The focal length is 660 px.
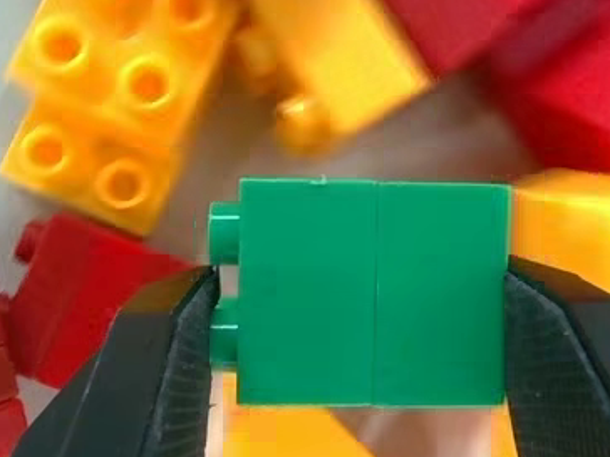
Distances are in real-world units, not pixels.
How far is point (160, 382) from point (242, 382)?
27 mm

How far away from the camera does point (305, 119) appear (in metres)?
0.11

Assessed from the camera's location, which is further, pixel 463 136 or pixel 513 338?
pixel 463 136

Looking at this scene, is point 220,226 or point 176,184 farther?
point 176,184

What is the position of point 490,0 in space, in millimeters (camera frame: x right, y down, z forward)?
(32, -39, 113)

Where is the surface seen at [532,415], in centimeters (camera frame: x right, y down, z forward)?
(2.8, 2.4, 8.2)

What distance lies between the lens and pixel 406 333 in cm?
9.3

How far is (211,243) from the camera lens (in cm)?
9.9

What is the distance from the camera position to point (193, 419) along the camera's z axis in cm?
7.9

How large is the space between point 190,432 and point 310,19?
0.227 ft

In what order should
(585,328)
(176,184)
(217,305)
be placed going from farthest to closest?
(176,184) → (217,305) → (585,328)

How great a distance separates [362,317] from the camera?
0.09 metres

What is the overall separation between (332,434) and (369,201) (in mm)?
45

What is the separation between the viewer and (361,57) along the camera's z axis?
0.11 meters

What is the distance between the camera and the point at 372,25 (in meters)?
0.11

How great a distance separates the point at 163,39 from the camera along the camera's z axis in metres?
0.11

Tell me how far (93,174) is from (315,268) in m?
0.05

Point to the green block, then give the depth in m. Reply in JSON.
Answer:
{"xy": [364, 292], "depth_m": 0.093}
